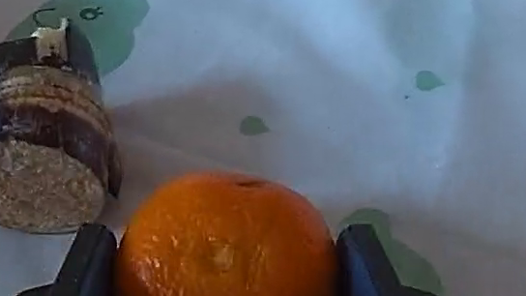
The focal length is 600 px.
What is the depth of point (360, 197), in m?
0.151
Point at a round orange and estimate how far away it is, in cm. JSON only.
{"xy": [223, 268], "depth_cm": 10.1}
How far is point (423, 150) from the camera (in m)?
0.160
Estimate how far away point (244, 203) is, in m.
0.110
